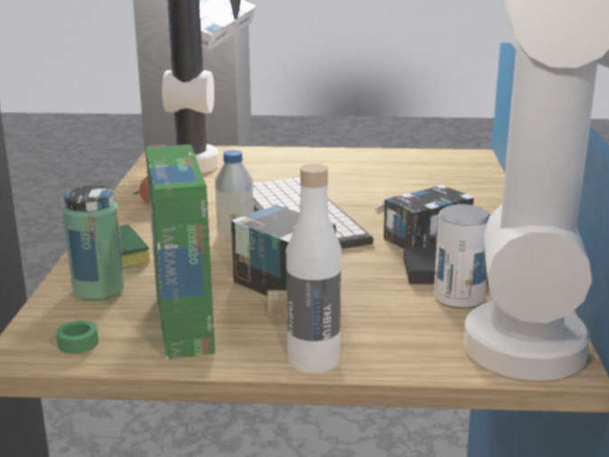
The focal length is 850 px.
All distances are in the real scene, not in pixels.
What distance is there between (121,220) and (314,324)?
56.3cm

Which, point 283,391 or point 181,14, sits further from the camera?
point 181,14

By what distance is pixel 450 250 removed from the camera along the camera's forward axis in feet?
3.51

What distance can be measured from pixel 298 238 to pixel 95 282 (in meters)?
0.34

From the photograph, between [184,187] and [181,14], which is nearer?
[184,187]

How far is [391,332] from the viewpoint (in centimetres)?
104.2

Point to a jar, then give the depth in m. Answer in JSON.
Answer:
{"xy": [93, 242], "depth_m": 1.088}

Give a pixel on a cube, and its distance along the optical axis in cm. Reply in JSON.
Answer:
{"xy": [277, 304], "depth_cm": 107.0}

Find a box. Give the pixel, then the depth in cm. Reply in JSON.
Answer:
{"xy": [181, 250], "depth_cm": 93.9}

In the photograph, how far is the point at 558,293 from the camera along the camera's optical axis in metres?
0.90

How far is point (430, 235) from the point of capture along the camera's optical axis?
1268 millimetres

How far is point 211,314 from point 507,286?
33.2 centimetres

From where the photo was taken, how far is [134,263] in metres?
1.22

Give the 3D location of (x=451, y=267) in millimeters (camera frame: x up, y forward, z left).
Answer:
(-49, 1077, -186)

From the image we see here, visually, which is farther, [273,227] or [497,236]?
[273,227]

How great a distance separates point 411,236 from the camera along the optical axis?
4.111 ft

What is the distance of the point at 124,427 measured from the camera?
2456mm

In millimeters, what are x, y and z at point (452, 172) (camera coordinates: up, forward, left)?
(106, 1614, -281)

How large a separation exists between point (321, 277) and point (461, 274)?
0.796 feet

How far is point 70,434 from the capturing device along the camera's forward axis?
2.42 metres
